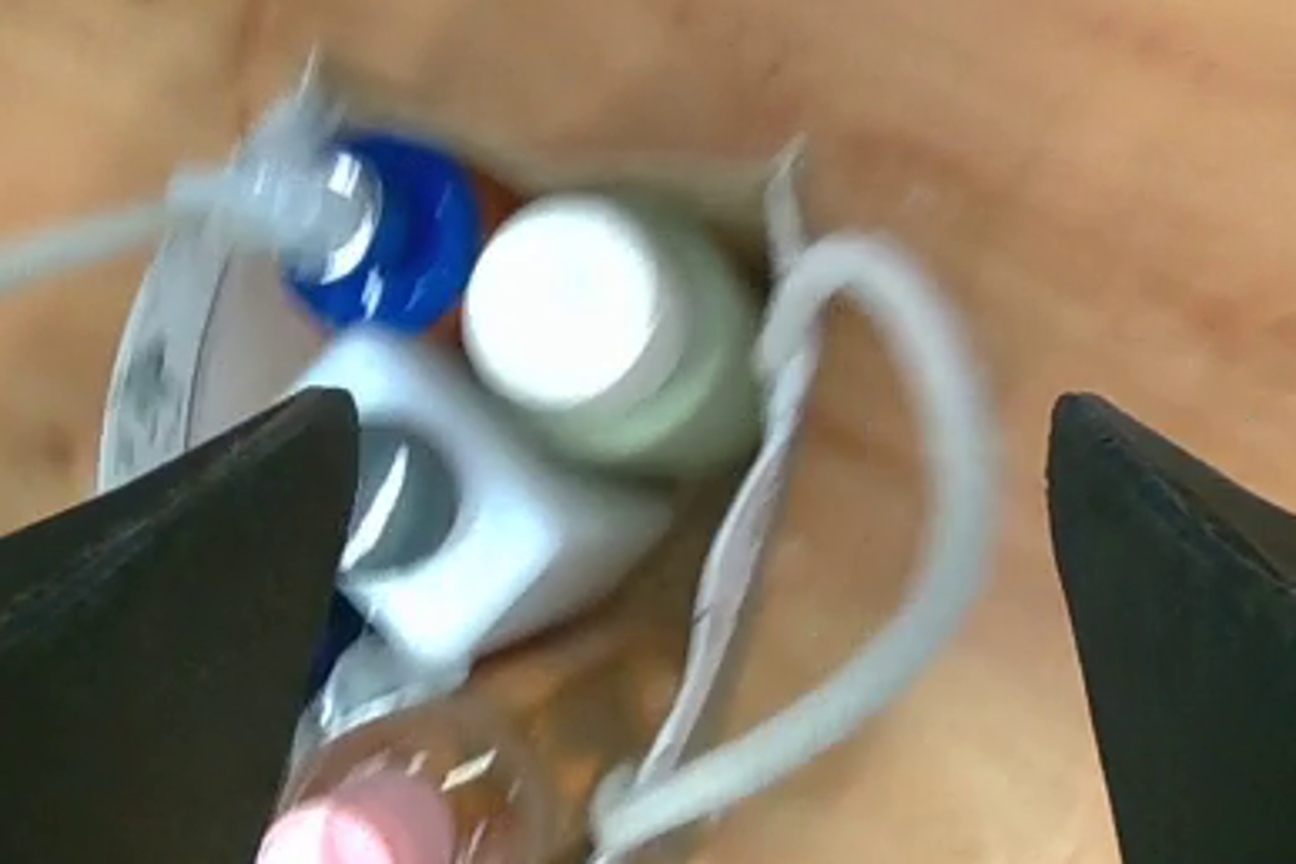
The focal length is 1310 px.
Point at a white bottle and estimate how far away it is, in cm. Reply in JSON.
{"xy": [483, 544], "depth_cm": 29.7}
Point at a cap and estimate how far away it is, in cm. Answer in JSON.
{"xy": [349, 862], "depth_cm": 25.1}
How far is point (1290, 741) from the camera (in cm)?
8.4
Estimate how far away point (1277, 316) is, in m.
0.442
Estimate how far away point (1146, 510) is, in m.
0.114
